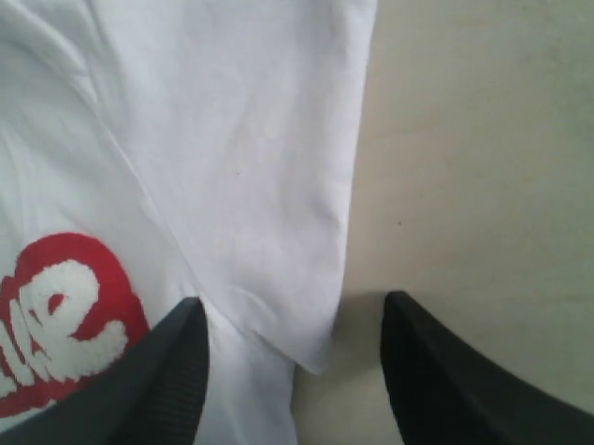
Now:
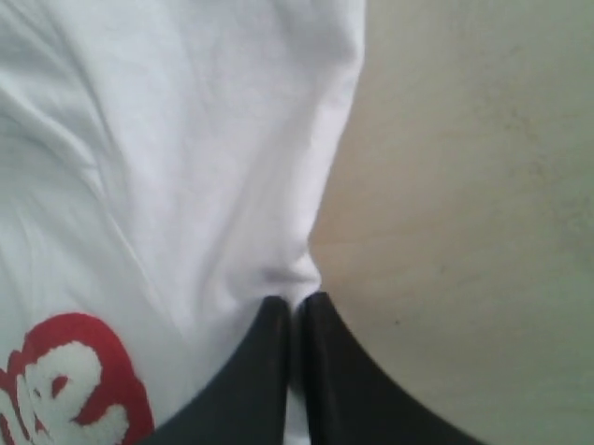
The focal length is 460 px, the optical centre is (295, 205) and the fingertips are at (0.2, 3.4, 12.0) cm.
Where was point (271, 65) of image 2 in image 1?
out of view
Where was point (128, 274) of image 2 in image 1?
[125, 187]
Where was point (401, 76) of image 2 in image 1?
out of view
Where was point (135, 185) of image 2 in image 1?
[130, 90]
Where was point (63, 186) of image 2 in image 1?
[53, 97]
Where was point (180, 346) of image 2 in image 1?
[177, 256]
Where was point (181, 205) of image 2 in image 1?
[181, 113]
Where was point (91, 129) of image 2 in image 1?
[84, 29]
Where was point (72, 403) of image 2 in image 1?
[70, 319]
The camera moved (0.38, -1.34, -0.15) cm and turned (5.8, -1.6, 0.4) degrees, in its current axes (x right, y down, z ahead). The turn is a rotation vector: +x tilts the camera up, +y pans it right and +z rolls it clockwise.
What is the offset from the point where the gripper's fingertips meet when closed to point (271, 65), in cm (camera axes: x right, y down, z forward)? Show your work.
Match in image 1: out of view, so can't triangulate
Depth by eye: about 11.8 cm
Right of the camera = (x - centre x) * depth / focal length = (271 - 295) * 11.8 / 460 = -0.6 cm
Down from the camera = (y - centre y) * depth / focal length = (65 - 205) * 11.8 / 460 = -3.6 cm
From the fingertips = (right, down, depth) - fingertips = (-0.6, -3.6, 11.8) - (0.2, 3.4, 12.0) = (-0.8, -7.0, -0.2) cm
If I closed now, would that point be between the fingertips? no
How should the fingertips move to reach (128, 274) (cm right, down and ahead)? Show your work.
Match in image 1: (125, 187)
Lens distortion: small
With the camera's turn undone = (125, 187) rotated by (-5.8, 1.6, -0.4) degrees = (139, 235)
Shift in y = 235 - 274 = -39 px
Pixels from centre = 235 - 205 = 30 px
Depth = (focal length * move down - pixels from centre * move ahead) / shift = (460 * (-1.34) - 30 * (-0.15)) / (-39) = (-616.4 - (-4.5)) / (-39) = -611.9 / (-39) = 15.7 cm
Right of the camera = (x - centre x) * depth / focal length = (128 - 295) * 15.7 / 460 = -5.7 cm
Down from the camera = (y - centre y) * depth / focal length = (274 - 205) * 15.7 / 460 = 2.4 cm
From the fingertips = (right, down, depth) - fingertips = (-5.7, 2.4, 15.7) - (0.2, 3.4, 12.0) = (-5.9, -1.0, 3.7) cm
If I closed now, would that point be between the fingertips? no
